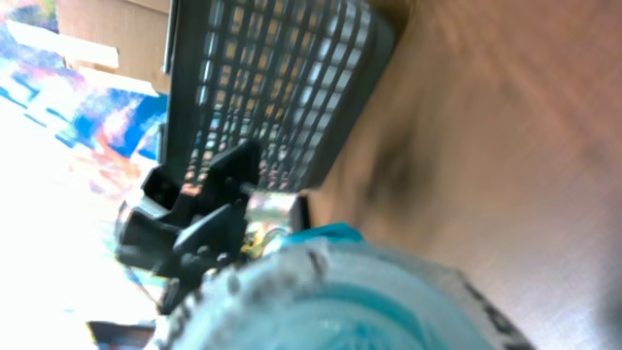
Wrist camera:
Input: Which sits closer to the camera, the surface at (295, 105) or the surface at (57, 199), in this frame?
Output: the surface at (295, 105)
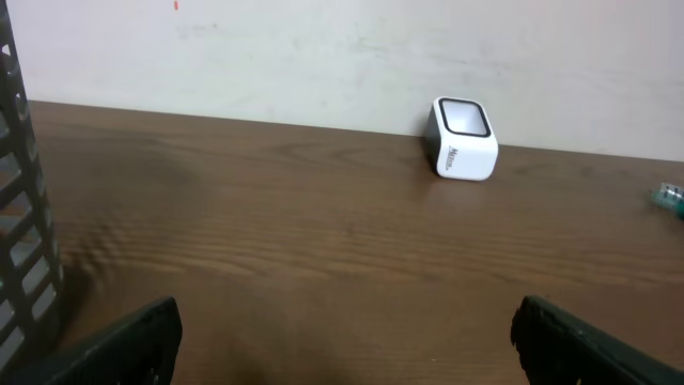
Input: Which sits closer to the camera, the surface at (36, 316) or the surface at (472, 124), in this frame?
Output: the surface at (36, 316)
